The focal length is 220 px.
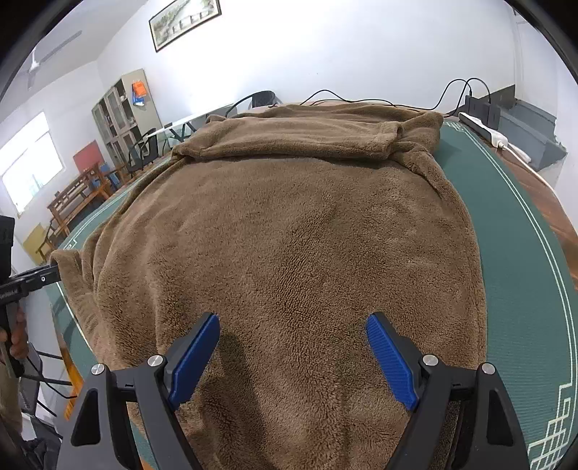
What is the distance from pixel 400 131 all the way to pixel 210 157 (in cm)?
28.5

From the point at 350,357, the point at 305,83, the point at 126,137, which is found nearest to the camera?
the point at 350,357

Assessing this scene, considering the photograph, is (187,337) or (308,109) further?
(308,109)

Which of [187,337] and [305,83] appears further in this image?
[305,83]

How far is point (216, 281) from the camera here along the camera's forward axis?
0.497ft

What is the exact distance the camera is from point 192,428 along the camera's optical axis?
86 millimetres

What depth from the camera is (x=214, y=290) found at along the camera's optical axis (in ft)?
0.483

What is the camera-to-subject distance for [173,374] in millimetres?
63

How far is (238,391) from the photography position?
103 millimetres

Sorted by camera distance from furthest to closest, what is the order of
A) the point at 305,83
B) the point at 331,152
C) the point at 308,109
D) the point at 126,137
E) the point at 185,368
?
the point at 126,137
the point at 305,83
the point at 308,109
the point at 331,152
the point at 185,368

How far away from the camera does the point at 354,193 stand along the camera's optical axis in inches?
7.61

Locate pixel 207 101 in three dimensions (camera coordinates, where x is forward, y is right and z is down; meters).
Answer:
(2.113, -1.037, -1.873)

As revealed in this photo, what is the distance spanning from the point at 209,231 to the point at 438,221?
0.197 metres

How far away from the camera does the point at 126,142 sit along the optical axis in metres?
2.616

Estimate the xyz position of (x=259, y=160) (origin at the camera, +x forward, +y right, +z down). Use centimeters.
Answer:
(27.2, -4.4, -12.3)

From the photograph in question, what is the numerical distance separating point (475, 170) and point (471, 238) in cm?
19.8

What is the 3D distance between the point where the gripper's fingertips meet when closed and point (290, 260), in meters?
0.041

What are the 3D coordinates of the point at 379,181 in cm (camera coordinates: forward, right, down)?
(20.1, 8.5, -7.2)

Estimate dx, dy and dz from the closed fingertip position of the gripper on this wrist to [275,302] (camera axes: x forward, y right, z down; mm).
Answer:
(6, -11, -7)

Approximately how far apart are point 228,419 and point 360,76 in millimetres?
2205

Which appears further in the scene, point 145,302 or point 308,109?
point 308,109

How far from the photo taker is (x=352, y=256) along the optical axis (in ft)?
0.490

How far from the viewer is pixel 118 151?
2841 mm

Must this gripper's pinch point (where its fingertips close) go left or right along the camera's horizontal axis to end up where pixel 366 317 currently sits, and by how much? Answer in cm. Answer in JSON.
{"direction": "right", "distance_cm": 4.1}

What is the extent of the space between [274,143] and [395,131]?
160 millimetres

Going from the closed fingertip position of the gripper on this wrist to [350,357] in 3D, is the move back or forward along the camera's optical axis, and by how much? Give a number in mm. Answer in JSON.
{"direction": "back", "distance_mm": 22}

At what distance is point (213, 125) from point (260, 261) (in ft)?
1.140
